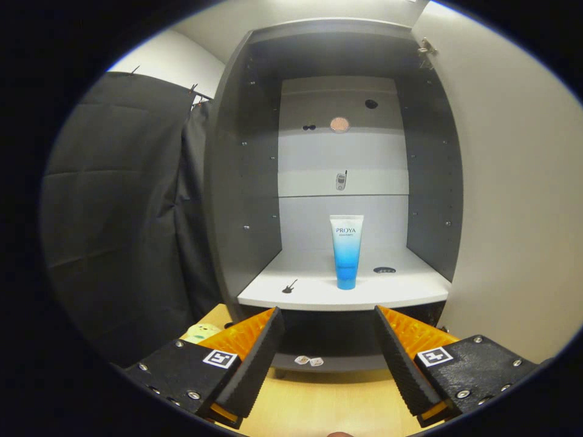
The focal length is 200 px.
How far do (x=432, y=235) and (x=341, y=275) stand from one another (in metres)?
0.194

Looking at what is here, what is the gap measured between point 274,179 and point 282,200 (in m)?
0.066

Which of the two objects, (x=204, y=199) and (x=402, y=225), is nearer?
(x=204, y=199)

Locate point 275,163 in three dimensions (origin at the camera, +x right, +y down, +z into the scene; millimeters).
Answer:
(-44, -154, 474)

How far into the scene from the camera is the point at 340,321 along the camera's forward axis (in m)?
0.407

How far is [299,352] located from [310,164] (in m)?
0.491

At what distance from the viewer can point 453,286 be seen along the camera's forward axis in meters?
0.197

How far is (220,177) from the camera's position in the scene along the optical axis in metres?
0.262

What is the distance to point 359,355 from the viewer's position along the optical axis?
279mm

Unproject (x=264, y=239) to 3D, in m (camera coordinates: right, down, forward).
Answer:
(-0.056, 0.048, 0.401)

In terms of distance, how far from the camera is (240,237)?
1.018 feet

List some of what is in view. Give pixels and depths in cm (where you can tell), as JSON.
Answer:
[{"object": "white-and-blue tube", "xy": [346, 252], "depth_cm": 26.8}, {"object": "pale green toy", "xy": [203, 332], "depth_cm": 45.5}, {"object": "white shelf", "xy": [313, 294], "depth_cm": 27.0}, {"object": "cabinet door", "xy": [520, 200]}]

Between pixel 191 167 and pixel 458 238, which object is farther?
pixel 191 167

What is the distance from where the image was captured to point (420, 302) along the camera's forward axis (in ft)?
0.692

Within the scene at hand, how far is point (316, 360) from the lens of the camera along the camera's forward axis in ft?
0.941

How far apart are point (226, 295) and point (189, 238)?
72.1cm

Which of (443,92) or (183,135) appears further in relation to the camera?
(183,135)

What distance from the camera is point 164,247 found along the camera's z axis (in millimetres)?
767
